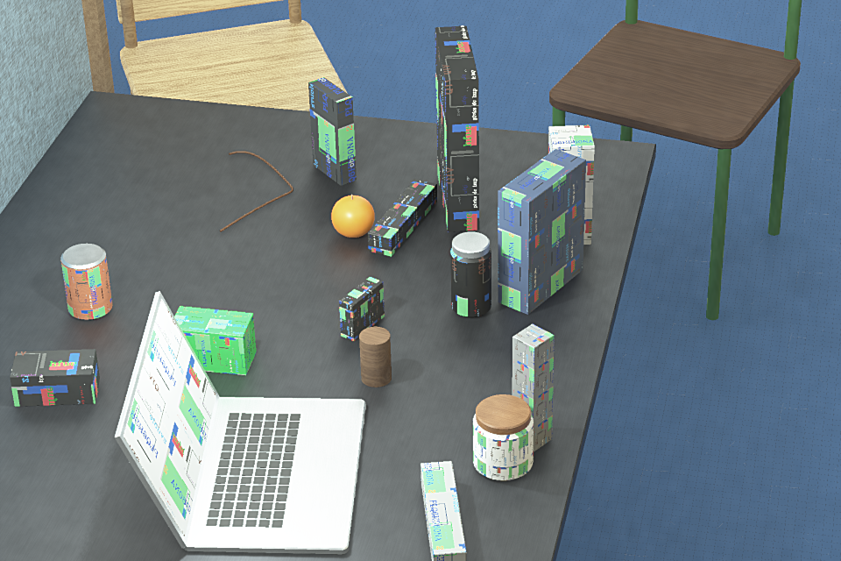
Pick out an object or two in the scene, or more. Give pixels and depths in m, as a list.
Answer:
- box (402, 217): 3.503 m

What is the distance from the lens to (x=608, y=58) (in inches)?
173.50

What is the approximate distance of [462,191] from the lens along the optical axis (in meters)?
3.486

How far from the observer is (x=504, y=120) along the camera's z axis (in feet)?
16.773

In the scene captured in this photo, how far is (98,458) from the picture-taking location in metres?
3.033

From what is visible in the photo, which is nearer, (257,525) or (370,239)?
(257,525)

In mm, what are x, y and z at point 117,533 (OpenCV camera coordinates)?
(-438, 365, 2890)

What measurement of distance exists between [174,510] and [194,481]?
0.103 meters

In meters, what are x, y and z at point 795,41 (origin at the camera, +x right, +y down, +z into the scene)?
(0.817, -0.521, 4.360)

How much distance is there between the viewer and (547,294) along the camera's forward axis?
3350mm

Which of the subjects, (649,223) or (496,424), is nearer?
(496,424)

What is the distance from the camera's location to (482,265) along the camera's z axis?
10.680ft

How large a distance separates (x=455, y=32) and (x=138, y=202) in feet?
2.154

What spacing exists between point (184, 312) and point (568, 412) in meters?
0.637

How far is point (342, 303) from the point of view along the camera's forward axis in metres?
3.237

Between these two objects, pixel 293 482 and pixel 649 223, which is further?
pixel 649 223

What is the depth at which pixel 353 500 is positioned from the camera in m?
2.922

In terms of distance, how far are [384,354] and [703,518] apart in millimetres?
983
